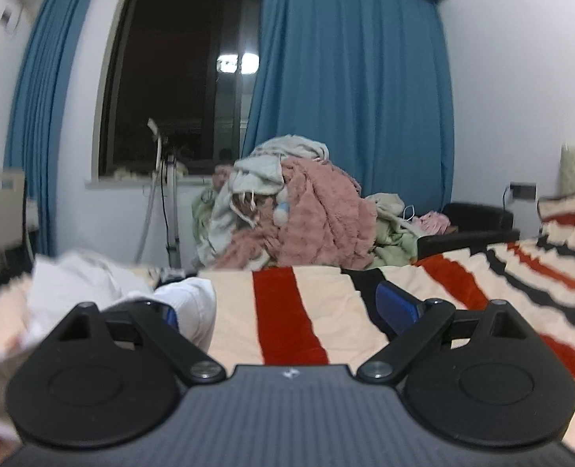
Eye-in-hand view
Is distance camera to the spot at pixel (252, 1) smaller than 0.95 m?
No
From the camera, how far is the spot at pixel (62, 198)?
1.47 m
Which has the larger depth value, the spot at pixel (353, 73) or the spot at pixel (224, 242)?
The spot at pixel (353, 73)
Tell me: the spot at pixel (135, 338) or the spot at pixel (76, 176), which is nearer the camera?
The spot at pixel (135, 338)
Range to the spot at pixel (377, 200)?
1.57 m
